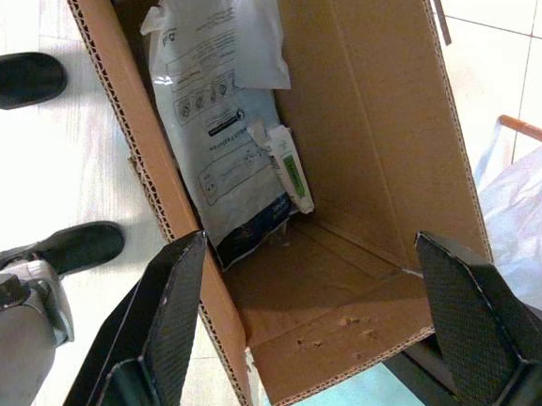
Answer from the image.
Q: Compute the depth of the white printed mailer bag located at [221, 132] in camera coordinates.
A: About 499mm.
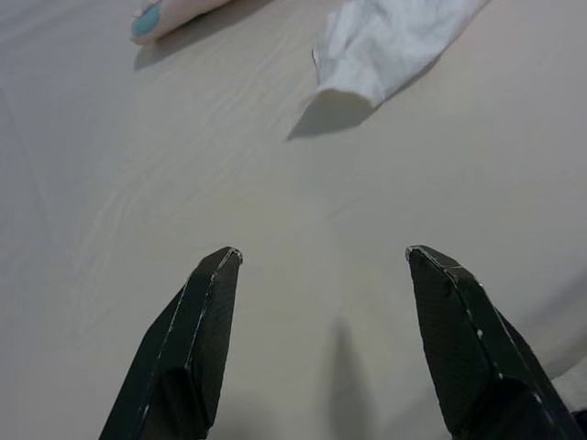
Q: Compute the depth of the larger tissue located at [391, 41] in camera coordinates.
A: About 223mm.
